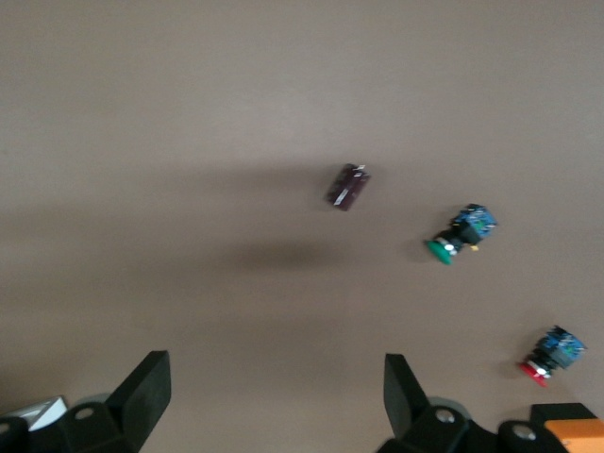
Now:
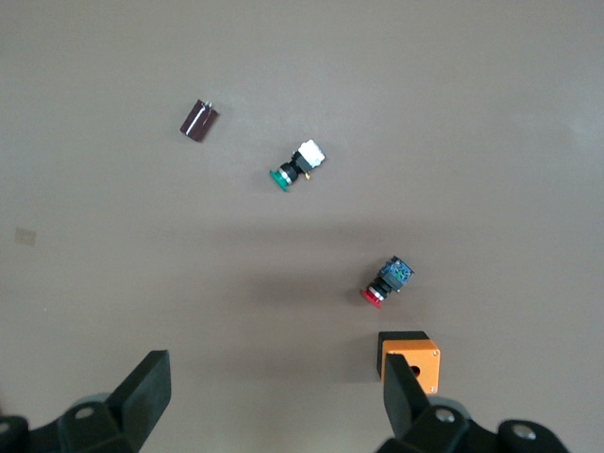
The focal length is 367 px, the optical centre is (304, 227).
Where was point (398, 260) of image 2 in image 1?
[567, 334]
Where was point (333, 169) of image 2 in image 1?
[496, 234]
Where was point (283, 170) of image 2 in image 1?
[448, 241]
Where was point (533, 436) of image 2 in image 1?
on the gripper
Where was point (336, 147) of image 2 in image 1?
[501, 210]
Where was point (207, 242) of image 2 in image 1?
[349, 318]
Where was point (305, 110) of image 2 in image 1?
[469, 170]
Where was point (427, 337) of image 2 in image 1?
[592, 414]
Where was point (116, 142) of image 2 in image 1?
[249, 213]
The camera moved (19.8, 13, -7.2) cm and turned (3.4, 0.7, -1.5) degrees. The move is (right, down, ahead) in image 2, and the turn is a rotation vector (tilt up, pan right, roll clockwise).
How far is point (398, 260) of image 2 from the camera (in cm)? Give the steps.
In image 1: (567, 334)
Lens distortion: small
With the camera's turn undone = (567, 334) rotated by (-3.4, -0.7, 1.5) degrees = (562, 364)
Disparity in x = 562 − 398 = 164 px
Pixels from centre = 562 − 304 = 258 px
Depth = (focal length × move right − pixels from centre × move ahead) ÷ disparity = (367 × 19.8 − 258 × (-7.2)) ÷ 164 = (7266.6 − (-1857.6)) ÷ 164 = 9124.2 ÷ 164 = 55.6 cm
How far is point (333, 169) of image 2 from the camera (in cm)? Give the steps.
In image 1: (496, 234)
Lens distortion: small
With the camera's turn undone = (496, 234) rotated by (-3.4, -0.7, 1.5) degrees = (490, 261)
Disparity in x = 490 − 333 = 157 px
Pixels from centre = 490 − 304 = 186 px
Depth = (focal length × move right − pixels from centre × move ahead) ÷ disparity = (367 × 19.8 − 186 × (-7.2)) ÷ 157 = (7266.6 − (-1339.2)) ÷ 157 = 8605.8 ÷ 157 = 54.8 cm
